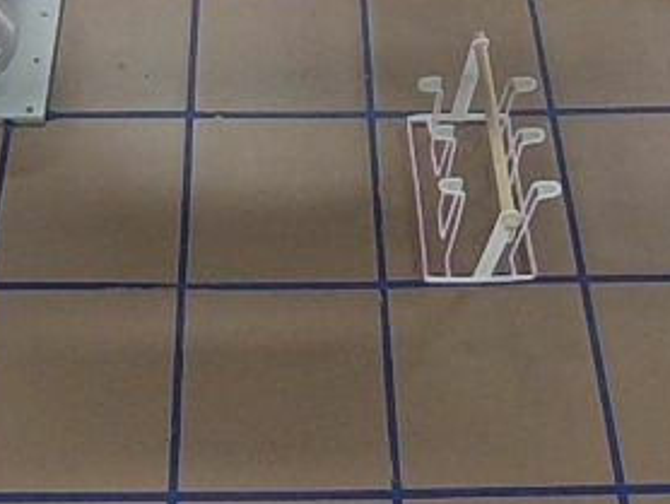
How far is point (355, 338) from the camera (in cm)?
102.9
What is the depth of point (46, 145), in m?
1.156
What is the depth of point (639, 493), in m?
0.940
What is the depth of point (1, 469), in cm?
96.2
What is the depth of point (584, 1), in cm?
127.2
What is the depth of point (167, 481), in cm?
95.3
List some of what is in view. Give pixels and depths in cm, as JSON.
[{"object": "white wire cup rack", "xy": [475, 203], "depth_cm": 111.0}]
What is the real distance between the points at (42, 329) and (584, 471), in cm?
62.8
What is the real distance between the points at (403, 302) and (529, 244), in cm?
17.3
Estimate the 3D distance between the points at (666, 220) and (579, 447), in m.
0.311
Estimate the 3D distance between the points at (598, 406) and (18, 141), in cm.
78.1
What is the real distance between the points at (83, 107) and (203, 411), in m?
0.442
